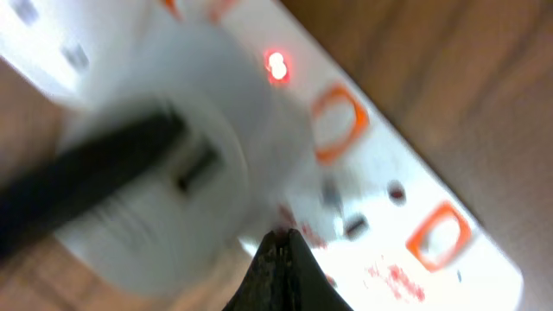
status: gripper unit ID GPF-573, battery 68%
Q: So how far away from us is the red light at 276,66 in this picture? Use centimeters. Leave out the unit.
A: 8.4
Q: Depth-wise, the point at 210,210 or the strip at 406,190: which comes first?
A: point at 210,210
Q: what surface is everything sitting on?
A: brown wooden surface
Q: If I drew a straight line from the red light at 276,66 to the point at 214,286, how long would it be? Use centimeters. Leave out the unit.
A: 11.4
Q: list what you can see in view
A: white power strip, white plug, black gripper tip, wooden surface
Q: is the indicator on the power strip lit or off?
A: It's lit, glowing red.
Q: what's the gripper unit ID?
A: The gripper unit ID is GPF-573.
